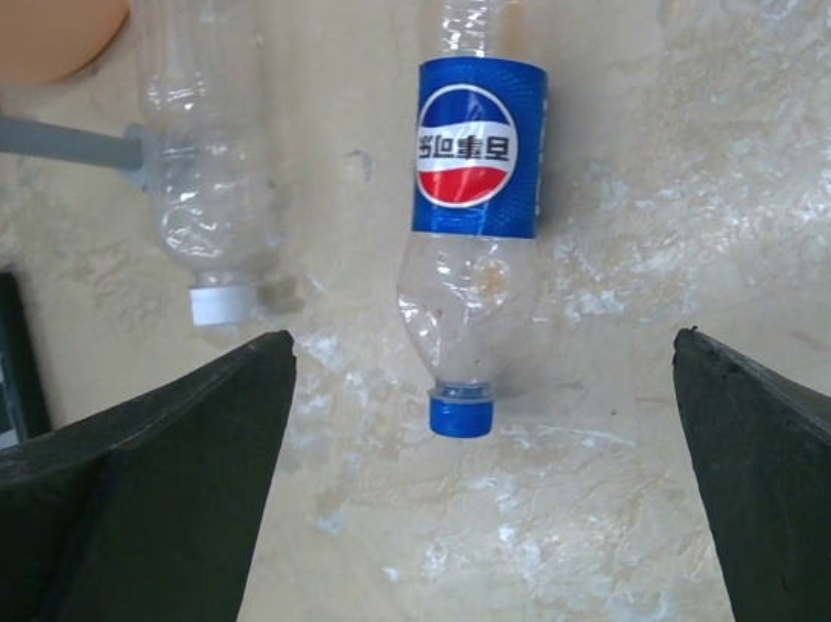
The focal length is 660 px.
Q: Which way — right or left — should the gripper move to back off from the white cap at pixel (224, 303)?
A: right
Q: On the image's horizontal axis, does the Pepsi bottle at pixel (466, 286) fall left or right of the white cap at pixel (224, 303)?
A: right
